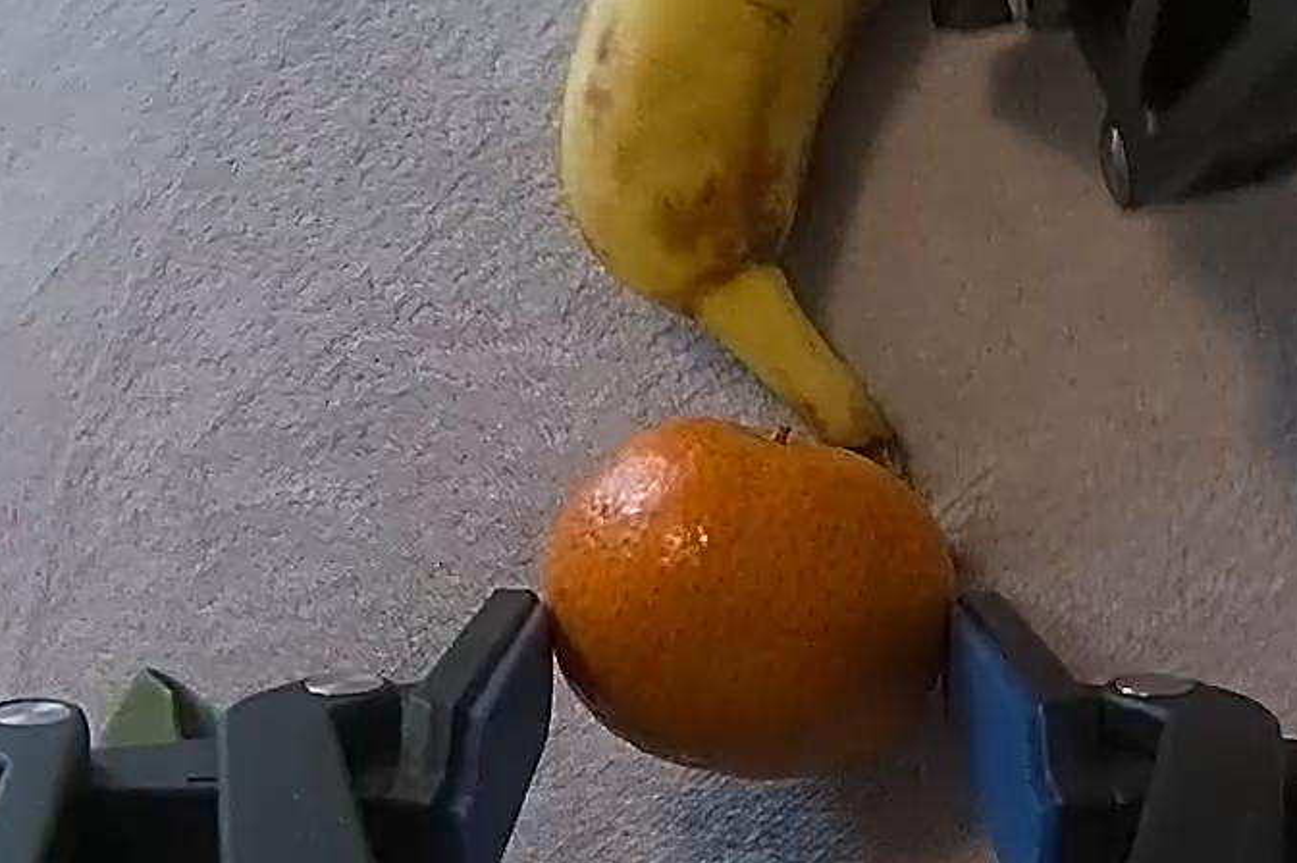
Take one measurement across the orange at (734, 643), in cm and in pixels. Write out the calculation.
Real size: about 3.5 cm
Edges: (707, 766), (780, 441)
Size in the image = sqrt((780 - 707)^2 + (766 - 441)^2) = 333 px
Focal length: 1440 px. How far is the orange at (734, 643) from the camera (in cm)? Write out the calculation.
Depth = focal length * real size / size in the image = 1440 * 3.5 / 333 = 15.1 cm
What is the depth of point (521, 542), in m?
0.216
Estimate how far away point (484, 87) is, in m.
0.261
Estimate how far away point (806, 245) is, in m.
0.212
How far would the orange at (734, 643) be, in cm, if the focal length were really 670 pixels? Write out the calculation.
Depth = focal length * real size / size in the image = 670 * 3.5 / 333 = 7.0 cm
